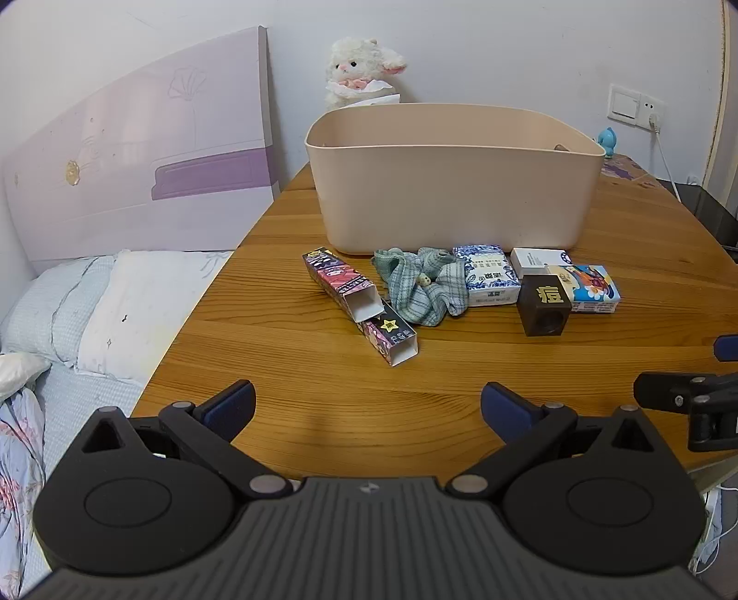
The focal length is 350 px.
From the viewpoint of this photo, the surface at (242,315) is 0.28 m away.
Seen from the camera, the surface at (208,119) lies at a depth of 0.59 m.
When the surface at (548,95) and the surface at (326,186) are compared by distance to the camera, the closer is the surface at (326,186).
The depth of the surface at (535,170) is 0.25 m.
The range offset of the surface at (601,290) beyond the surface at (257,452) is 0.06 m.
